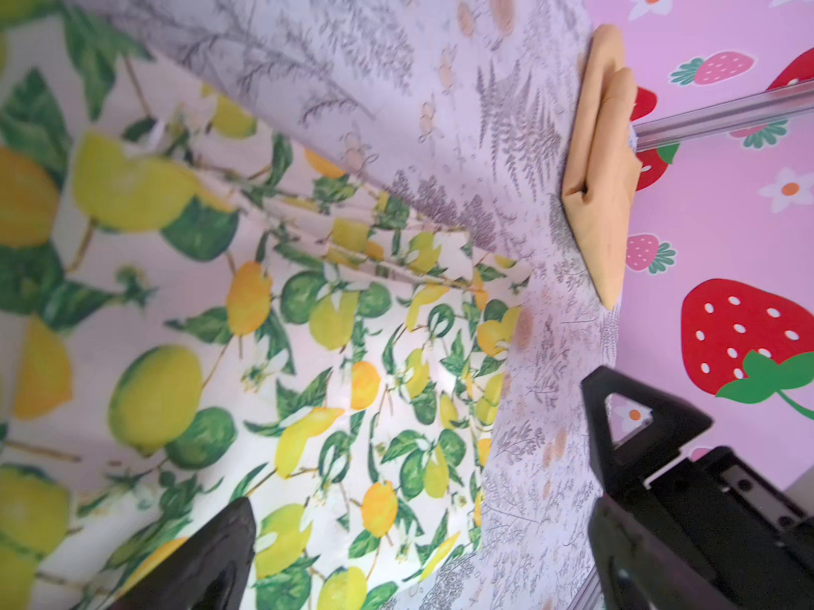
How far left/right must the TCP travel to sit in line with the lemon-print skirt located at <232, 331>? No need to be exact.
left 2 inches
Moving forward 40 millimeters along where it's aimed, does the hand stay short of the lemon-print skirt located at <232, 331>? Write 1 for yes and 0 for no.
0
